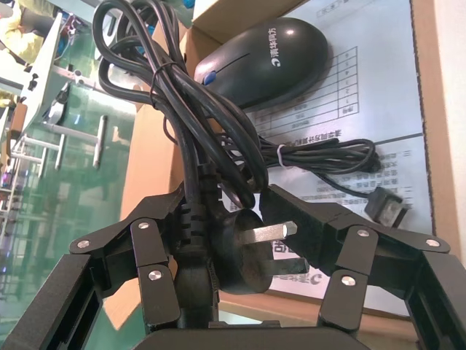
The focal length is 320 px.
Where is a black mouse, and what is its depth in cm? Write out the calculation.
Position in the image: (263, 68)
Endpoints: (244, 32), (284, 100)
Span in pixels = √((284 − 244)² + (100 − 32)²) = 79 px
Real span ≈ 5.7 cm
Distance from the camera = focal length × real span ÷ span in pixels = 320 × 5.7 ÷ 79 = 23.1 cm
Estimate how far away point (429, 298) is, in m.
0.085
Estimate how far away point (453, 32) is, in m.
0.170
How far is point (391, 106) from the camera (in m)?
0.183
